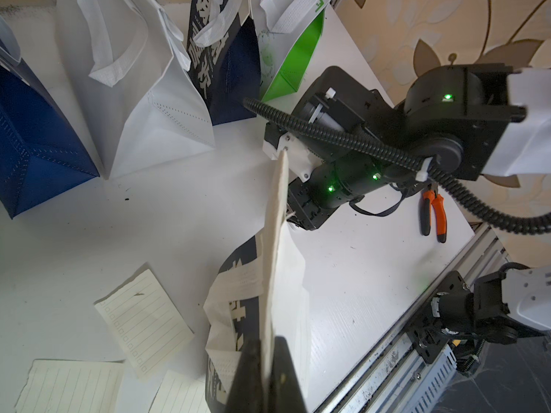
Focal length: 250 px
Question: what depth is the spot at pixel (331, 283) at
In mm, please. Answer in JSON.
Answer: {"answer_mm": 420}

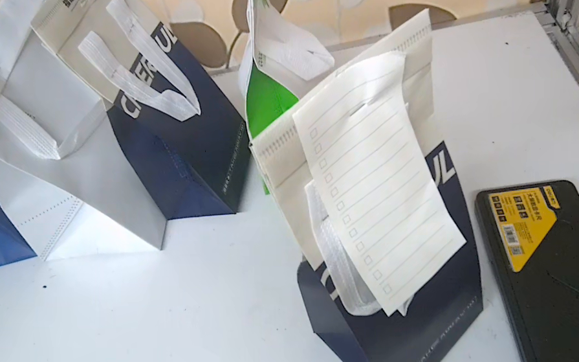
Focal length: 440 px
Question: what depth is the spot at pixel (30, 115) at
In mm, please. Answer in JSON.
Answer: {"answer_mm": 435}

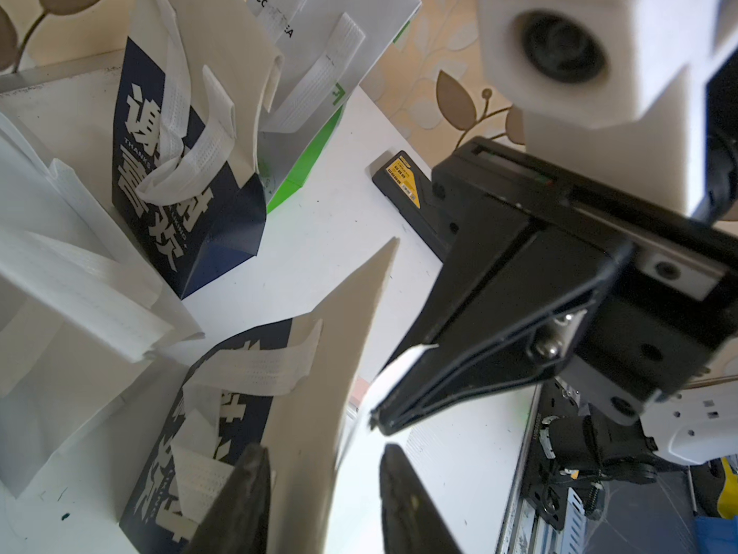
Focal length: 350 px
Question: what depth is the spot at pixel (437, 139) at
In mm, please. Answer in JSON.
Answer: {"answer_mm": 717}

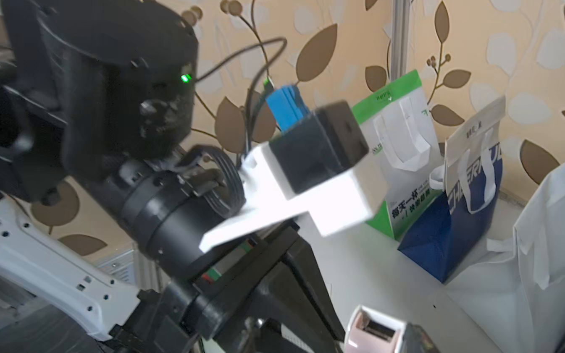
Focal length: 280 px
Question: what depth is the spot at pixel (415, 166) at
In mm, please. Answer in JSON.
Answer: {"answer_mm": 520}

